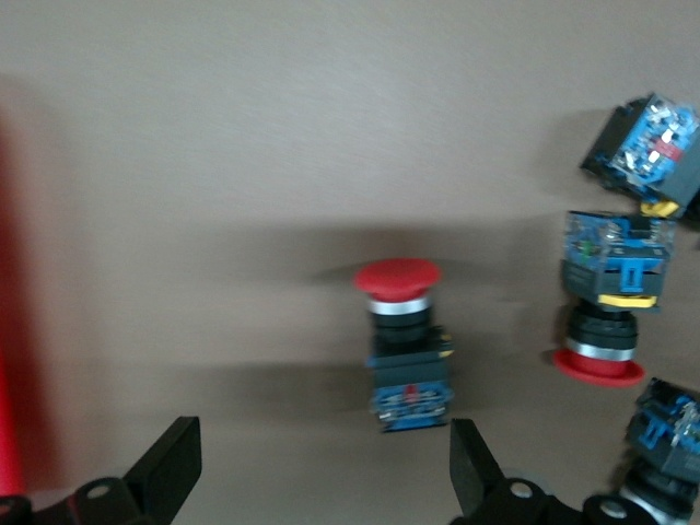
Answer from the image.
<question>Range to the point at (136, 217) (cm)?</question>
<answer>I'd say 20.9 cm.</answer>
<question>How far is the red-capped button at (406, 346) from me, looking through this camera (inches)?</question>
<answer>That's 7.7 in.</answer>
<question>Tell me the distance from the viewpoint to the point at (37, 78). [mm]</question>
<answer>Its depth is about 197 mm.</answer>
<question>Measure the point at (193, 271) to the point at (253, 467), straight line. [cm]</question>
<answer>11.5 cm or so.</answer>
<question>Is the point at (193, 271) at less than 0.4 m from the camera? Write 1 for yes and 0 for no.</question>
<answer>1</answer>
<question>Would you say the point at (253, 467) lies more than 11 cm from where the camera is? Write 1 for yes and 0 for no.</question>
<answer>1</answer>
